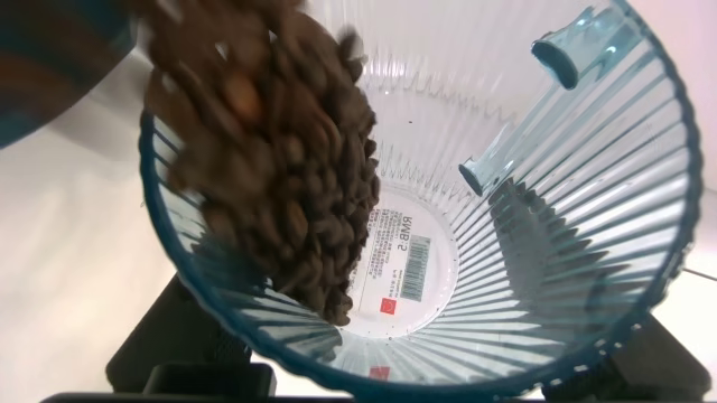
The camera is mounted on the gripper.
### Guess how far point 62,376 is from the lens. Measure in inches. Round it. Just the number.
9

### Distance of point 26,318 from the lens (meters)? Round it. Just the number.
0.18

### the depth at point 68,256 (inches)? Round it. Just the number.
8

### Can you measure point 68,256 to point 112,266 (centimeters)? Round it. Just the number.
5

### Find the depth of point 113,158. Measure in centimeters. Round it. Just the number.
21

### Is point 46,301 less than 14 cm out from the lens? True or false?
False

